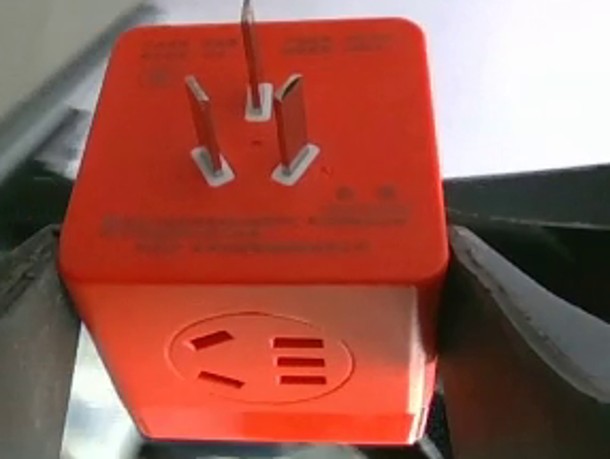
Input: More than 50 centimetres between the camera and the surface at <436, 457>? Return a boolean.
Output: false
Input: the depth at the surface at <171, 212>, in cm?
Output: 12.9 centimetres
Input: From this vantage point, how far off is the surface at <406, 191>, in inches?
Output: 5.1 inches
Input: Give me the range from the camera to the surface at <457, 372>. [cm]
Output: 12.7 centimetres
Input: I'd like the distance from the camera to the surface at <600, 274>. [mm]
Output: 220 millimetres
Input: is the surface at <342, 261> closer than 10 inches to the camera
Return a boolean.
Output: true
